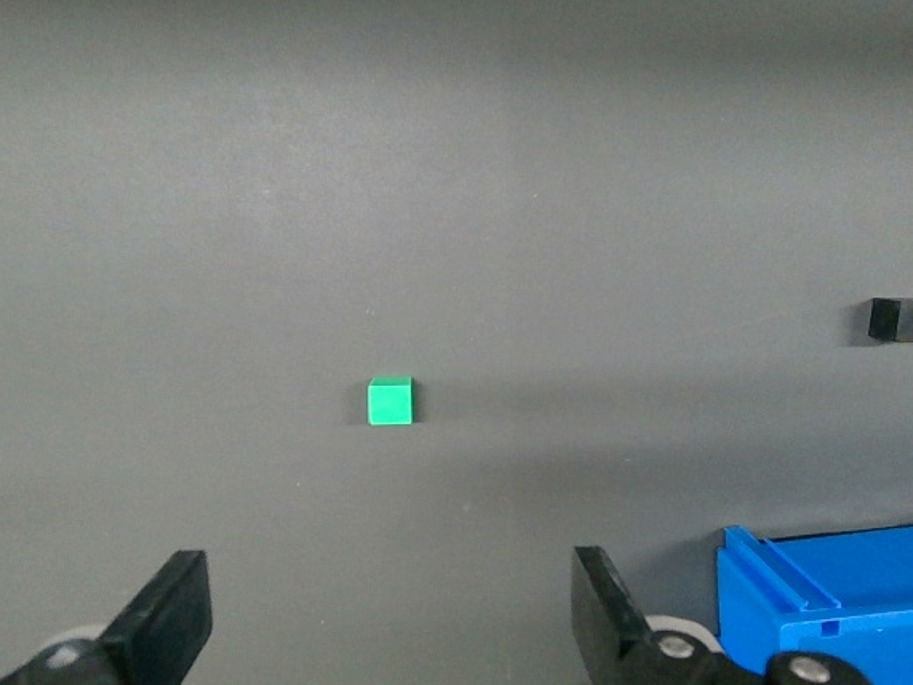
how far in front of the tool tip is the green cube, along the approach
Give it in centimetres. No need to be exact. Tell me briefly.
About 37 centimeters.
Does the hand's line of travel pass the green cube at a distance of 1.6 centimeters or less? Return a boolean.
false
